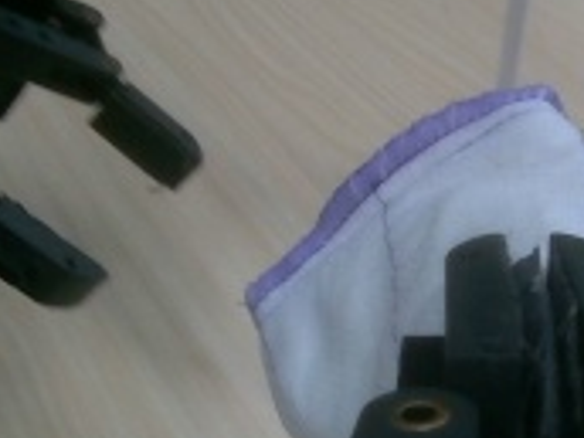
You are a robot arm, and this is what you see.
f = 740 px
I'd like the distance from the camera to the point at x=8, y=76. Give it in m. roughly 0.285 metres
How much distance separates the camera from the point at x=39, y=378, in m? roughly 0.317 metres
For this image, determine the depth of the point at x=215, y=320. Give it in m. roughly 0.330 metres
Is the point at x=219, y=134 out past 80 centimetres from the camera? no
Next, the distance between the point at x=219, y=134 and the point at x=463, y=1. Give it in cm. roughly 19.7 centimetres
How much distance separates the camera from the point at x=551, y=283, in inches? roughly 3.8 inches
